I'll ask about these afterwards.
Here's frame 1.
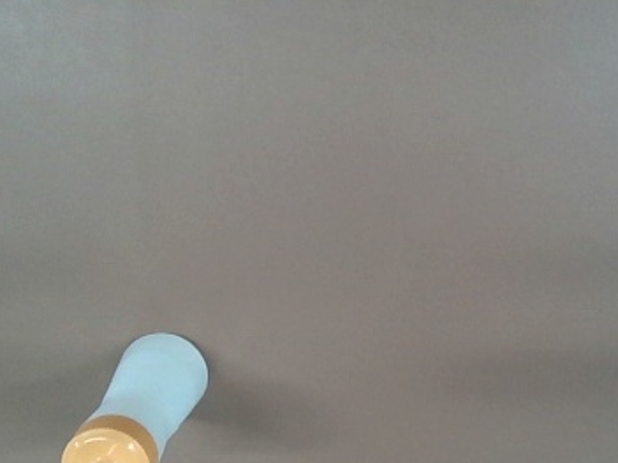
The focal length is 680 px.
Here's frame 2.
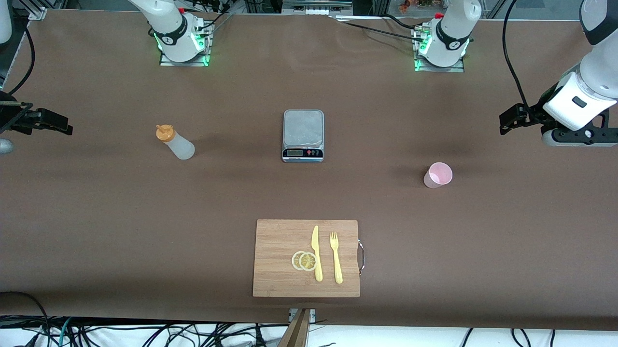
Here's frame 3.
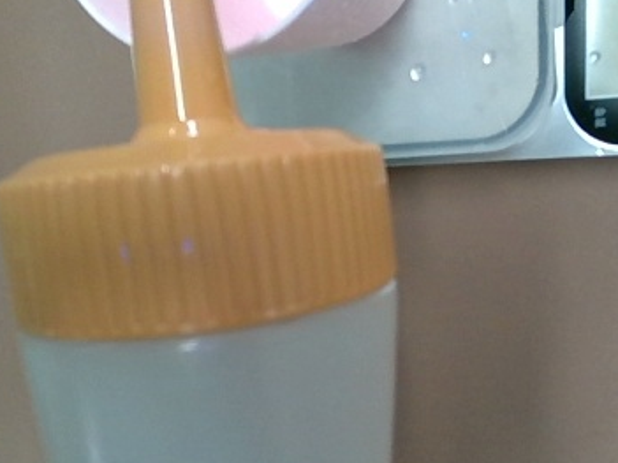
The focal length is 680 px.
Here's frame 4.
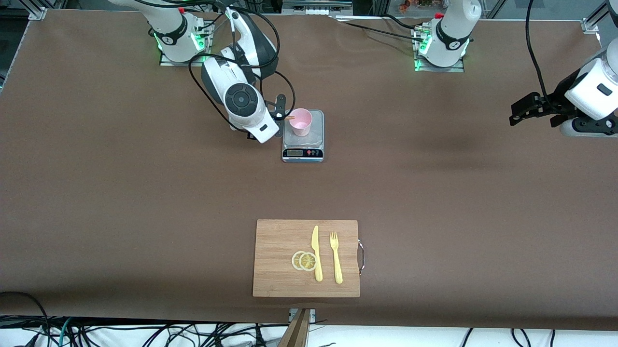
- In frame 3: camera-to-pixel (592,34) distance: 0.20 metres.
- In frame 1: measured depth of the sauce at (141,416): 0.42 metres.
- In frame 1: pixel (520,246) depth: 0.52 metres.
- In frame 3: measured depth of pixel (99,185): 0.07 metres.
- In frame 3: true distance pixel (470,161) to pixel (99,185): 0.17 metres.
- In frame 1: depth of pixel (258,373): 0.55 metres.
